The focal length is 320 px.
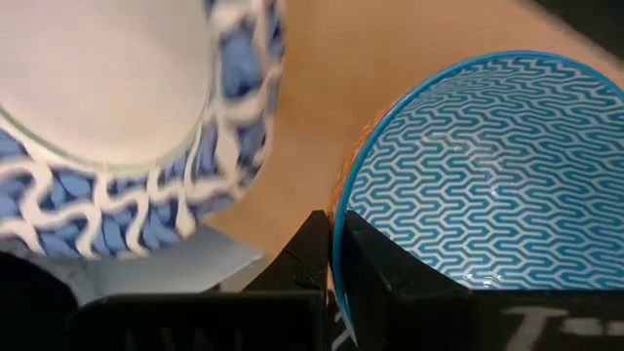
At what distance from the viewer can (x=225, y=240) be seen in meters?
0.231

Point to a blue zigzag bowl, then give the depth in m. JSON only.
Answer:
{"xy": [468, 166], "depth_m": 0.126}

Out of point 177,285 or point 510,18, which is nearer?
point 510,18

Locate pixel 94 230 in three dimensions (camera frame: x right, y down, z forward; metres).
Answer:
(-0.099, 0.026, 0.144)

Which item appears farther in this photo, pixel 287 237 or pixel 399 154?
pixel 287 237

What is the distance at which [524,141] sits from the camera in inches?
4.87

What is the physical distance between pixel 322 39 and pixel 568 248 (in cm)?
13.9

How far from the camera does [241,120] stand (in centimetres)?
10.3

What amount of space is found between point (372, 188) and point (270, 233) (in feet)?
0.374

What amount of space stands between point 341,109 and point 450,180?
6.8 cm

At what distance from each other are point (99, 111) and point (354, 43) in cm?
12.7

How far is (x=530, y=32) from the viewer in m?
0.137

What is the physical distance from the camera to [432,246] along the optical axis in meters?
0.127

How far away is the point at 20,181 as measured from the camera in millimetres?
150

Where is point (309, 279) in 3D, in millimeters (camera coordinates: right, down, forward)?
(0, 21, 62)

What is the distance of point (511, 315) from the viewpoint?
35mm

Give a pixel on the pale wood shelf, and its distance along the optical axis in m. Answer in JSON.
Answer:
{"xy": [322, 89], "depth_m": 0.164}

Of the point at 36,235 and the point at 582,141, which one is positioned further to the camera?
the point at 36,235

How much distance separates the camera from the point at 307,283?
61 millimetres
